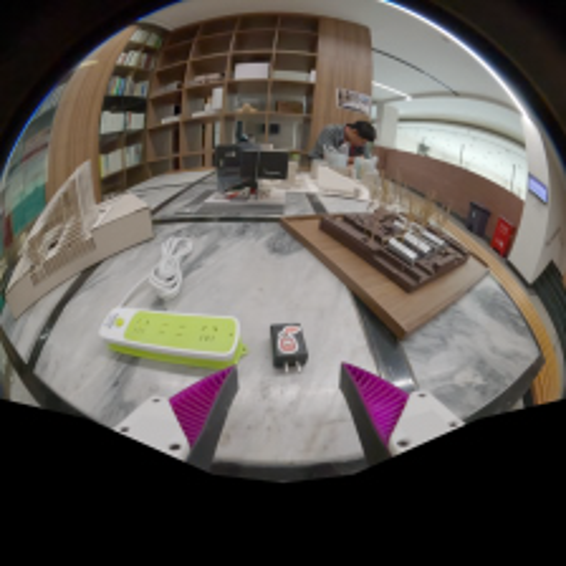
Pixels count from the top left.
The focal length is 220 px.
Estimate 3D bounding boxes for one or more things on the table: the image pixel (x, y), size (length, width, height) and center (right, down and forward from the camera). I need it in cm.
- green white power strip: [188, 339], [20.3, 5.9, 3.1], [-14.5, 7.0, 23.9] cm
- black power adapter: [286, 339], [5.2, 3.7, 2.4], [0.4, 7.6, 25.1] cm

